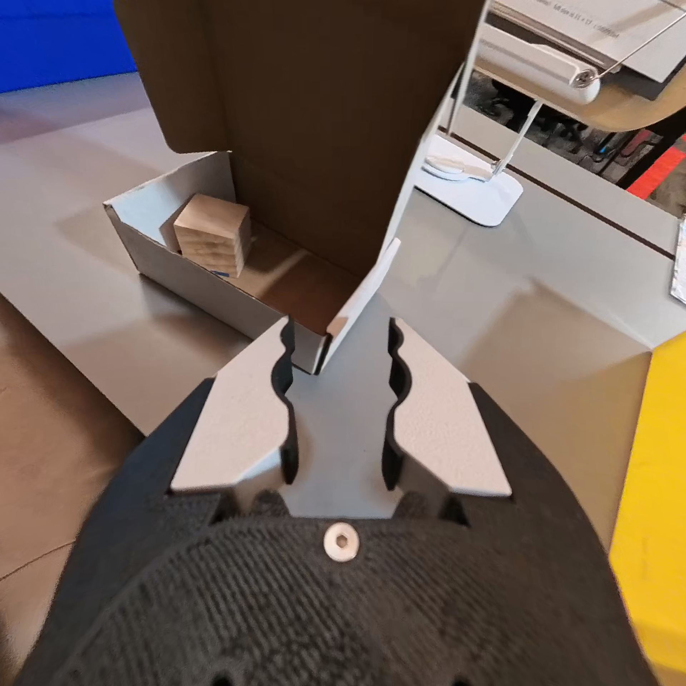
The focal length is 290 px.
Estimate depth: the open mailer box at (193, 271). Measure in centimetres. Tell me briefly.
The open mailer box at (193, 271) sits about 17.4 centimetres away.

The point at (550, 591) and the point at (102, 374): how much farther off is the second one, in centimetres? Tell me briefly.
It's 12.5 centimetres deeper.

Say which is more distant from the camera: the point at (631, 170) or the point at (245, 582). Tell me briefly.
The point at (631, 170) is farther.

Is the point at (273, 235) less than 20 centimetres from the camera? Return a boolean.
False

